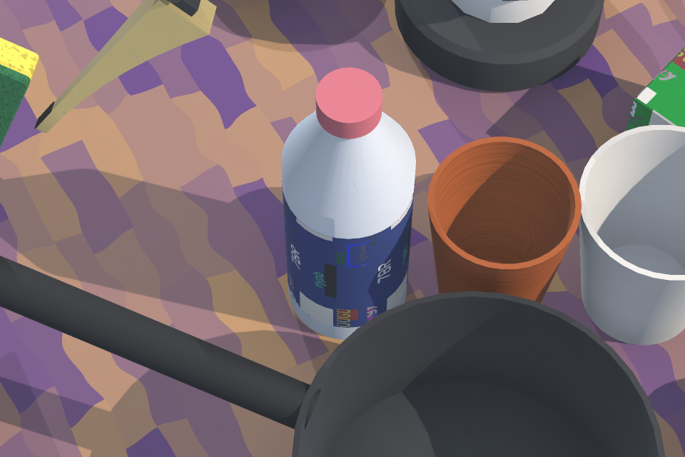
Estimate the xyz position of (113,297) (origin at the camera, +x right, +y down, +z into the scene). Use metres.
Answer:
(-0.124, 0.037, 0.927)

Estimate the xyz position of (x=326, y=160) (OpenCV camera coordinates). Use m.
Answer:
(-0.007, -0.031, 0.789)

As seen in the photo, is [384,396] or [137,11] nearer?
[137,11]

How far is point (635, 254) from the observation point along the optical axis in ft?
3.072

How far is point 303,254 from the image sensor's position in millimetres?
851

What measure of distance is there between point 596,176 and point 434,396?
0.142m

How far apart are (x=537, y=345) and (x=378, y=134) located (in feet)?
0.465

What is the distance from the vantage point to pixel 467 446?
881 mm

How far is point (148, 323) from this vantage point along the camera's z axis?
0.799 m

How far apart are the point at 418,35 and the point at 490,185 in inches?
5.45

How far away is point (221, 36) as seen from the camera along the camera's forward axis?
1013 millimetres

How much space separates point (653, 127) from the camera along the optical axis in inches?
34.02

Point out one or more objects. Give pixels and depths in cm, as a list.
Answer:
- cup [501, 218]: 90.3 cm

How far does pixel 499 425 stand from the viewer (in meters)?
0.887

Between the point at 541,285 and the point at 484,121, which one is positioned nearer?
the point at 541,285

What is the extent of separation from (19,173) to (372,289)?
8.96 inches

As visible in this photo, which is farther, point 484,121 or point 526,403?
point 484,121

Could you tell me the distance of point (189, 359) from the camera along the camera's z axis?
0.794 metres
